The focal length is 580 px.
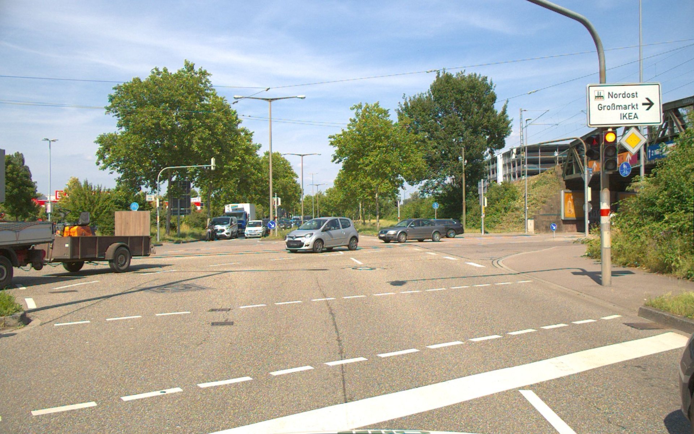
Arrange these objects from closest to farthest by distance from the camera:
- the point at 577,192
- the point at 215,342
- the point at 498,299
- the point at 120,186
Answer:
the point at 215,342
the point at 498,299
the point at 120,186
the point at 577,192

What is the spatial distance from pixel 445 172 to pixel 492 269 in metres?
47.7

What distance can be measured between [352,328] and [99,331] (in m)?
3.32

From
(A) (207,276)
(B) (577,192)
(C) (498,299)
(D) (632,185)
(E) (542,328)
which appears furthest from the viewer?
(B) (577,192)

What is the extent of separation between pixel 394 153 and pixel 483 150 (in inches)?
464

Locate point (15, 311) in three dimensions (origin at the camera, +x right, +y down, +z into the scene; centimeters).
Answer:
(-472, 130, 815)

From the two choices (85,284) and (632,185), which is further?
(632,185)

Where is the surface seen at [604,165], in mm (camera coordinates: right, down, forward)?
(21613, -3935, 50006)

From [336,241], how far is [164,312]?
656 inches

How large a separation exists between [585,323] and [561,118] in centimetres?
541

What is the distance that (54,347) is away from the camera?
21.9ft

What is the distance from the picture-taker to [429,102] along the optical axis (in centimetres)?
6685

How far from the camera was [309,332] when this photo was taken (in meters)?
7.56

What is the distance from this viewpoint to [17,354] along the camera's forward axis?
6.46 metres

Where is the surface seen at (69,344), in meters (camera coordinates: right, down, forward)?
(-3.33, 1.47, 6.89)

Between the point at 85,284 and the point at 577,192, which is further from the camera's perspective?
the point at 577,192

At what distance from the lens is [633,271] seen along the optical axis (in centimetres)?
1514

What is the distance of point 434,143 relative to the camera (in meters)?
59.4

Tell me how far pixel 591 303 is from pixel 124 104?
41.9m

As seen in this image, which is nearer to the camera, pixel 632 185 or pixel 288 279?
pixel 288 279

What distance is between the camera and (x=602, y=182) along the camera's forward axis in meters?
63.1

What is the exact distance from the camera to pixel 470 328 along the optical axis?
791cm

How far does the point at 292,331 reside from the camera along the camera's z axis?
7.64 metres
